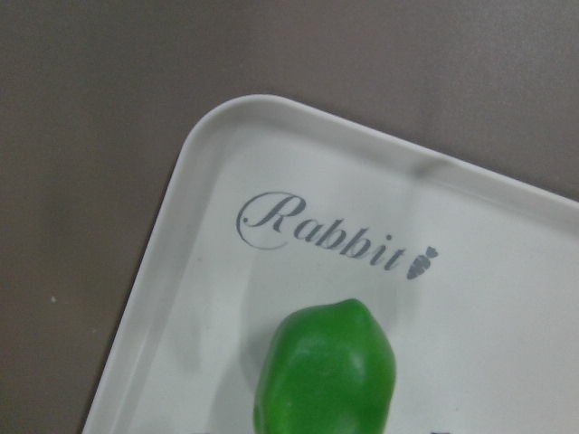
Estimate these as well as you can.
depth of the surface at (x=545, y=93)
About 18.7 centimeters

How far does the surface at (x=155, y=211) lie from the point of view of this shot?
About 18.4 centimeters

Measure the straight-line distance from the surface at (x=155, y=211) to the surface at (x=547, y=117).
About 17.9 centimeters

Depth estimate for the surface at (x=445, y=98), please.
About 18.5 centimeters

